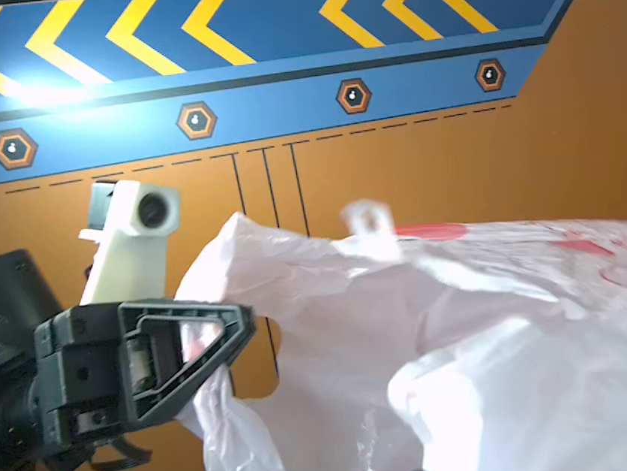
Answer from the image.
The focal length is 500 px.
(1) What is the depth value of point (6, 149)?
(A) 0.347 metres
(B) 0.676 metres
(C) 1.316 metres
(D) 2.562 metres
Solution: B
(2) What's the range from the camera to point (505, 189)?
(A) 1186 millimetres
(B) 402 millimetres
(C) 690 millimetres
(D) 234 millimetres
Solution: C
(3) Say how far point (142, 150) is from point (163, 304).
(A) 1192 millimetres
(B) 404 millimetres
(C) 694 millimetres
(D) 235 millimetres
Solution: B
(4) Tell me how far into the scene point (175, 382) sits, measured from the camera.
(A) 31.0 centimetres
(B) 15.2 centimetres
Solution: A
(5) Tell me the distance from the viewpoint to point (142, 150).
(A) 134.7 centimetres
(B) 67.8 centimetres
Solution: B
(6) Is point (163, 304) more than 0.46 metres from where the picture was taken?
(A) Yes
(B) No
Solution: B
